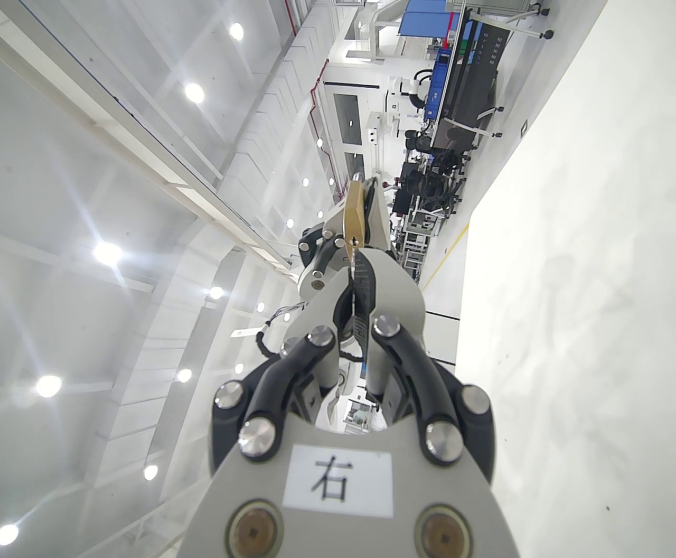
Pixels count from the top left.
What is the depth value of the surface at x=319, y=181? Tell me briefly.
About 6.31 metres from the camera.
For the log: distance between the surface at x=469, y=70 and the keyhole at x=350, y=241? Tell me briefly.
I get 3.17 metres.
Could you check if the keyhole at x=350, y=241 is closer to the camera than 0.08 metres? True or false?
False
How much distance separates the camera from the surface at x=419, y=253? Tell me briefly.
6.11 metres or so.
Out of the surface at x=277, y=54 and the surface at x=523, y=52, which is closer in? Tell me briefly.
Looks like the surface at x=523, y=52.
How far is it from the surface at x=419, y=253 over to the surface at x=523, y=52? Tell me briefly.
It comes to 4.16 metres.
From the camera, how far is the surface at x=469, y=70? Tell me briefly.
Approximately 2.37 metres.
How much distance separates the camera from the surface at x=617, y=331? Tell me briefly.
It's about 0.17 metres away.
